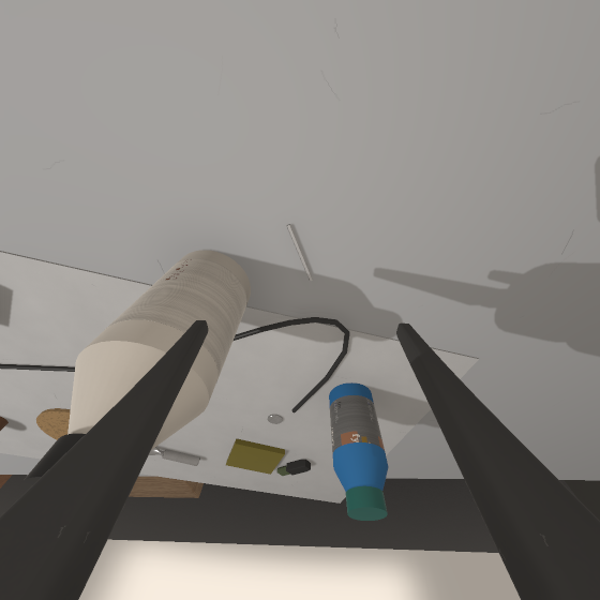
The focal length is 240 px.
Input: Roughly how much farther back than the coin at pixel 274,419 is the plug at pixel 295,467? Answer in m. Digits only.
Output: 0.054
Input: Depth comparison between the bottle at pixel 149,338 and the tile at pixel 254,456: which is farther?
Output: tile
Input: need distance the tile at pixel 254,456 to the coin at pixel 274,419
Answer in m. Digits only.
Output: 0.096
